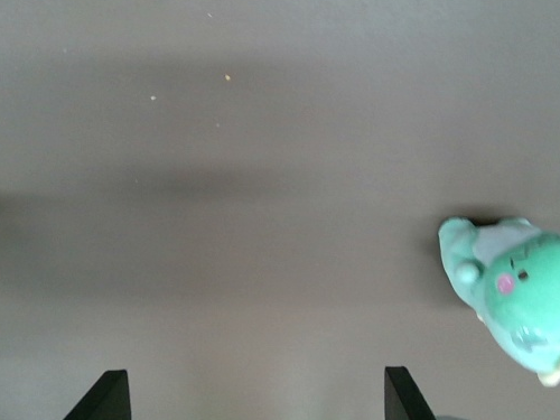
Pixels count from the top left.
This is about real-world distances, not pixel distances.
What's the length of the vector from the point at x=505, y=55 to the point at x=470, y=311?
30 cm

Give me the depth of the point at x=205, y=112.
46 cm

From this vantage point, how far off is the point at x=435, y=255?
51 cm

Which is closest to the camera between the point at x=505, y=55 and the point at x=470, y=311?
the point at x=505, y=55

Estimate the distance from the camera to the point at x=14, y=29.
44 cm

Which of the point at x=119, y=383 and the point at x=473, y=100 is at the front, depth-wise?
the point at x=119, y=383

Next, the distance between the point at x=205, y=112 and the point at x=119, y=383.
36 cm

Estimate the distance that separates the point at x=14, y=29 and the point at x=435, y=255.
52 cm

